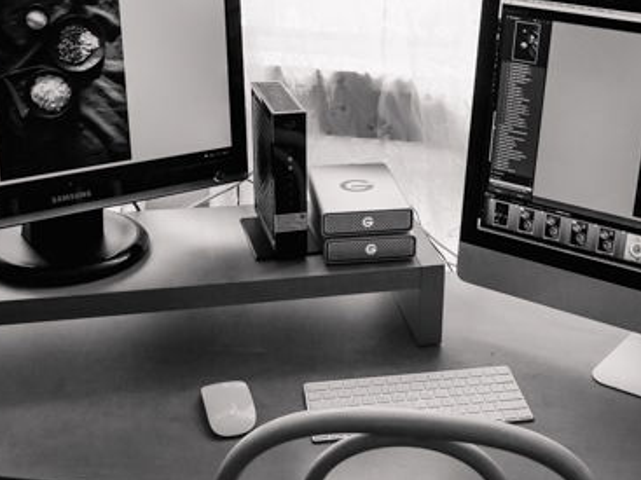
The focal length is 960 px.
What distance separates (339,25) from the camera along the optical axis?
173 cm

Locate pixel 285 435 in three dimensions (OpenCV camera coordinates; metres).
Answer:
(-0.03, 0.18, 0.88)

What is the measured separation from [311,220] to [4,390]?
1.62ft

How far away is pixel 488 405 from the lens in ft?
4.17

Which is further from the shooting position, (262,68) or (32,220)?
(262,68)

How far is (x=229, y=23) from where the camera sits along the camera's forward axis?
1.41 metres

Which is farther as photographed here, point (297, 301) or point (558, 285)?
point (297, 301)

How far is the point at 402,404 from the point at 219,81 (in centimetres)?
54

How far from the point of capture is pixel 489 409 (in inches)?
49.7

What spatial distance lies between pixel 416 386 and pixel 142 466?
14.6 inches

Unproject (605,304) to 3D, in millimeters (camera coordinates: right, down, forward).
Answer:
(393, 90, 1301)

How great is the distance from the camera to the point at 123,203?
56.7 inches

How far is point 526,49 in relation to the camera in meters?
1.26

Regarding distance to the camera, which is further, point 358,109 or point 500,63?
point 358,109

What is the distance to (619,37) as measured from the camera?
120cm

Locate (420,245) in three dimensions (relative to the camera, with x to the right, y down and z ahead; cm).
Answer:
(15, 1, 146)

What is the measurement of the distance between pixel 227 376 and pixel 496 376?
0.38 metres

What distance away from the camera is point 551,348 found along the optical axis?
1.42 meters

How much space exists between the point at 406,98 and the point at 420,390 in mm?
640

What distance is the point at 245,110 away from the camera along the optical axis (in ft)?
4.84

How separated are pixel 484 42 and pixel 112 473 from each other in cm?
72
